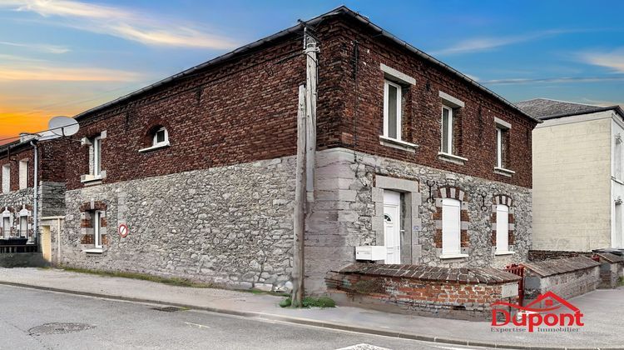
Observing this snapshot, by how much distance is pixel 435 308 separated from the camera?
959 centimetres

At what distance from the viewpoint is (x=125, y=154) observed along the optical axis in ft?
58.7

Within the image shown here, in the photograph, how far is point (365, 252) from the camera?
1130 cm

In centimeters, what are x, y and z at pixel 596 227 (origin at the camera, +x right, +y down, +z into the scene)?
(1194, 218, 2181)

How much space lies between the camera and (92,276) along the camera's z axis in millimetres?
17312

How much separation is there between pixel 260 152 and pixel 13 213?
19113mm

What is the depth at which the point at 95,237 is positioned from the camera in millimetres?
19797

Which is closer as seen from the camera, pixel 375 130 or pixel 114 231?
pixel 375 130

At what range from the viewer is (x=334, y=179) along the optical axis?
11.5 metres

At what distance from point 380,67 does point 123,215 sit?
10364 mm

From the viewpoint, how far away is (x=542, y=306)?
10.9 meters

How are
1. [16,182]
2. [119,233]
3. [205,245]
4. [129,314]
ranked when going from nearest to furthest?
[129,314], [205,245], [119,233], [16,182]

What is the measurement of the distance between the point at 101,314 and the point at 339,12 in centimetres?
788

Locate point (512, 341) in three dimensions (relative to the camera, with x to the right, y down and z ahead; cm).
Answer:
(308, 255, 798)

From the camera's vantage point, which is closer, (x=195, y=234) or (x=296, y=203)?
(x=296, y=203)

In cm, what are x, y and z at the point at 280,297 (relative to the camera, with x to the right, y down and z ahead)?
(-72, 281, 1198)

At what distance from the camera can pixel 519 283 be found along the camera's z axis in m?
10.8

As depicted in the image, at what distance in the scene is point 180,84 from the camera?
51.4ft

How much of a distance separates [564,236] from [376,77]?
1466 cm

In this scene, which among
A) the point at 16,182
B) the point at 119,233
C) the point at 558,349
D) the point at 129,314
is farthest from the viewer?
the point at 16,182

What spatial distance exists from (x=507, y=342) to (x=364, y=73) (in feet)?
22.3

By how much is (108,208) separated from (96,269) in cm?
232

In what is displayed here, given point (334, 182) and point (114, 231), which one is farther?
point (114, 231)
